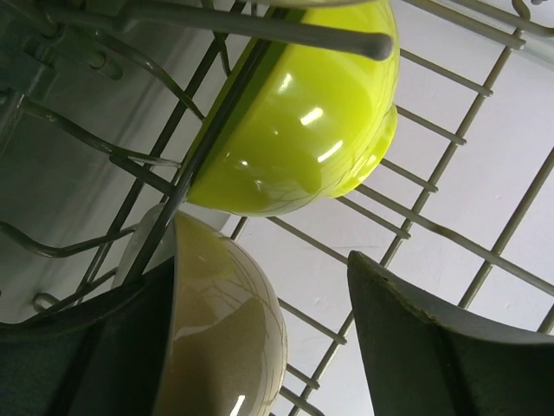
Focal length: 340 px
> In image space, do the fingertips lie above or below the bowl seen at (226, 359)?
above
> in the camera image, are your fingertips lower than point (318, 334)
no
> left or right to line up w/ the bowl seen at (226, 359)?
left
